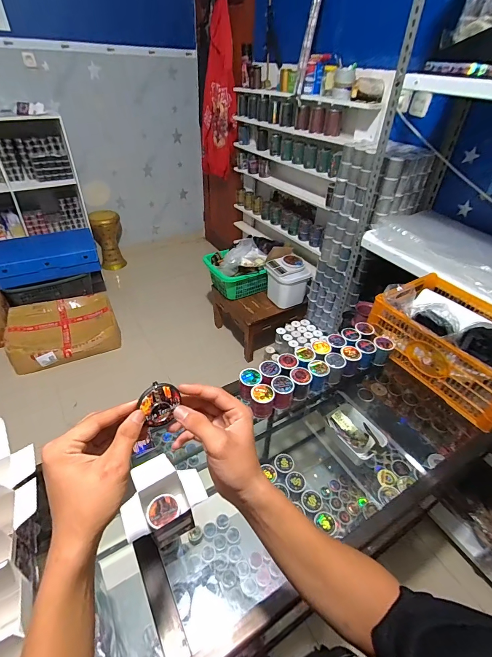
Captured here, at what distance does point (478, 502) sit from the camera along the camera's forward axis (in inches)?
50.54

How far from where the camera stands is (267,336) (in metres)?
1.968

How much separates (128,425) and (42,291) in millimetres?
2291

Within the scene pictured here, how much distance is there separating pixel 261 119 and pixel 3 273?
1.898 meters

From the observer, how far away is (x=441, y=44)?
91.2 centimetres

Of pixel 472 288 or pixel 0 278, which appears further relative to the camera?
pixel 0 278

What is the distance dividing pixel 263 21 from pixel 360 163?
1.228 meters

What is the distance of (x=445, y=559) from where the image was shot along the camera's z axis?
1.334 m

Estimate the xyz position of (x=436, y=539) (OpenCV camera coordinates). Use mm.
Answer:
(829, 917, 1374)

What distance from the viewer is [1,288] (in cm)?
205.3

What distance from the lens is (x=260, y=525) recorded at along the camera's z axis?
340 millimetres

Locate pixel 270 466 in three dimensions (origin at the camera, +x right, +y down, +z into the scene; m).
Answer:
(0.068, 0.386, 0.888)

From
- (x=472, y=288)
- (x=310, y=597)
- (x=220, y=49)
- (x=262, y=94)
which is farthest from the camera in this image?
(x=220, y=49)

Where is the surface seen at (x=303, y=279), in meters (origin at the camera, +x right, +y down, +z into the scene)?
(0.332, -0.281, 1.824)

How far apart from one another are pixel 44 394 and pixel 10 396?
176mm

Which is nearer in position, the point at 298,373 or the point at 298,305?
the point at 298,373

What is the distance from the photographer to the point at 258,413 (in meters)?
0.753

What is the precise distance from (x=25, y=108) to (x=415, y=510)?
315.2 cm

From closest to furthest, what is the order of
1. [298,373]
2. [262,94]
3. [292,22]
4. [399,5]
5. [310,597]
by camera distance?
[310,597], [298,373], [399,5], [292,22], [262,94]

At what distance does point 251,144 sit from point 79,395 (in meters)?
1.909

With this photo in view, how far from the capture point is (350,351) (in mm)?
853

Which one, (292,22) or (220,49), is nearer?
(292,22)

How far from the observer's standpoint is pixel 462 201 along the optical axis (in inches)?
48.07
